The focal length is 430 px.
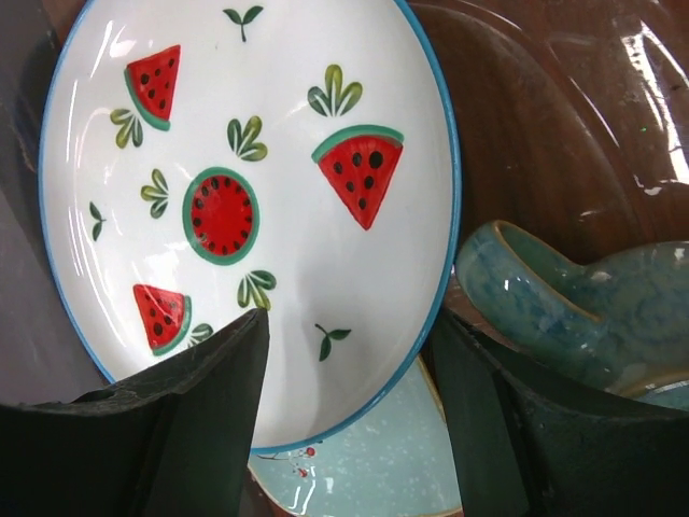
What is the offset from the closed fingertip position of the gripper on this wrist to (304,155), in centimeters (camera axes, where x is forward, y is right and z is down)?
(1.0, -1.7, -5.9)

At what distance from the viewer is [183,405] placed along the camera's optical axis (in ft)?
0.250

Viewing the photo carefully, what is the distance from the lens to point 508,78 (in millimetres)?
157

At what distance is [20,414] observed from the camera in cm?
4.2

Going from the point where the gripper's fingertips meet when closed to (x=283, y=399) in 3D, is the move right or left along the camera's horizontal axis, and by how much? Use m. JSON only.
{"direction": "left", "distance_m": 0.027}

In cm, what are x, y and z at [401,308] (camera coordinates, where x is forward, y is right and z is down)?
(14.3, 1.6, 1.5)

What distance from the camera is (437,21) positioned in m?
0.159

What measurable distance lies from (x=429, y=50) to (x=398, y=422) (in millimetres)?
168

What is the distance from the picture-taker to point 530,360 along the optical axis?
0.313ft

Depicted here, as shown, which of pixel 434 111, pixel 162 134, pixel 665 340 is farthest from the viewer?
pixel 162 134

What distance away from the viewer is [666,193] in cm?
14.8

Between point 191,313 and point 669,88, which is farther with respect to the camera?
point 191,313

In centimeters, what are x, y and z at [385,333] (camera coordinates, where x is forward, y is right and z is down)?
(14.8, 1.1, 2.4)

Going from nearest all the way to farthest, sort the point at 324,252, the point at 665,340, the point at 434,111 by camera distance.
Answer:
1. the point at 665,340
2. the point at 434,111
3. the point at 324,252

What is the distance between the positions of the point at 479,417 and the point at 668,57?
132mm

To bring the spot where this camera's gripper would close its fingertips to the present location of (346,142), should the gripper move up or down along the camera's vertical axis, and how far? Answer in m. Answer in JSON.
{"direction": "up", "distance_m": 0.061}

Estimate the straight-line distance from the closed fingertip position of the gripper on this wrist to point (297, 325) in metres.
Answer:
0.030

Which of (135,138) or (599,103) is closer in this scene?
(599,103)

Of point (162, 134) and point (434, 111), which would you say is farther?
point (162, 134)

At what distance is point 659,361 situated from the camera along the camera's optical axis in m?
0.094

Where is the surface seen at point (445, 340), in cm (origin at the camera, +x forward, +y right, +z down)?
(12.8, 2.8, 2.3)

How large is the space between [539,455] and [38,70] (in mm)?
309

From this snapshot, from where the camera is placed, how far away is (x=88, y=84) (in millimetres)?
194

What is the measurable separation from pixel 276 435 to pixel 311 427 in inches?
0.71

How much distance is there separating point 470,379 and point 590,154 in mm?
105

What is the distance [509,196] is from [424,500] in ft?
0.521

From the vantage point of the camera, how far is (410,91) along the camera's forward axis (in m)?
0.133
